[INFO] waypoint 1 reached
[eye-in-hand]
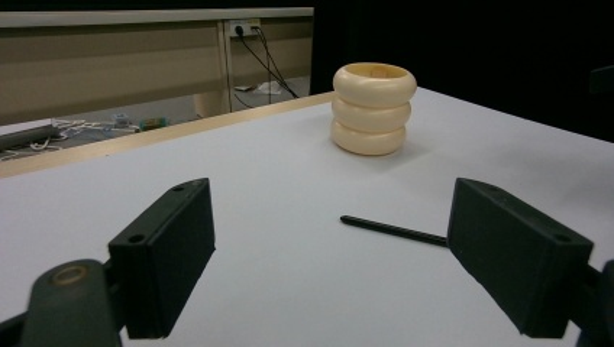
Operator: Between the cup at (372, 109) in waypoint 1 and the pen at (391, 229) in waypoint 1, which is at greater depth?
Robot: The cup.
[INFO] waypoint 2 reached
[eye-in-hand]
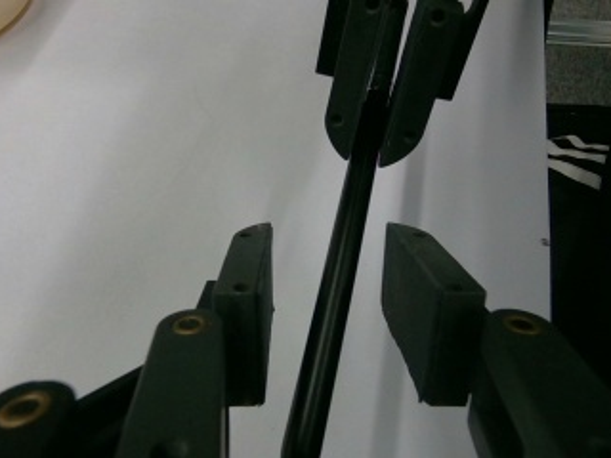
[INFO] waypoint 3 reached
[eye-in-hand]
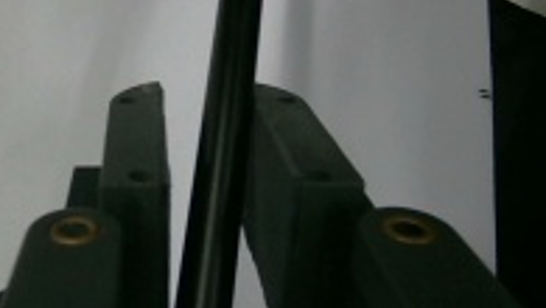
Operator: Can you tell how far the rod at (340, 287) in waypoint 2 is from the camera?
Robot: 8.6 centimeters.
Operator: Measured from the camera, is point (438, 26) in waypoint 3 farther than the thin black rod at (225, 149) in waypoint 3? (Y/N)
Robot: Y.
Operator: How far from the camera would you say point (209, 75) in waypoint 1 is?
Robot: 133.7 centimeters.
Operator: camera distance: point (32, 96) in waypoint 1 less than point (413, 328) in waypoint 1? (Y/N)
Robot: N.
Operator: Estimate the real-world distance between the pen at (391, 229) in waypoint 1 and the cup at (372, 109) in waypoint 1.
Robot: 15.3 centimeters.
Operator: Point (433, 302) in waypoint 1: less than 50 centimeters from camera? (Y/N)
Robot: Y.
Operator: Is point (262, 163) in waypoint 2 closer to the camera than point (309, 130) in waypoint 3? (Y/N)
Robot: N.
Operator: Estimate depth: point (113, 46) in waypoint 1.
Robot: 116.3 centimeters.
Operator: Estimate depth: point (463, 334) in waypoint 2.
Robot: 7.3 centimeters.
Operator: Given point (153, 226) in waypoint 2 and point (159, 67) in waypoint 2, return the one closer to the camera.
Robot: Point (153, 226) in waypoint 2.
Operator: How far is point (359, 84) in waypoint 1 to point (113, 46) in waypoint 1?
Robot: 118.1 centimeters.
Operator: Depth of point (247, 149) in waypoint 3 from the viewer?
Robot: 8.9 centimeters.
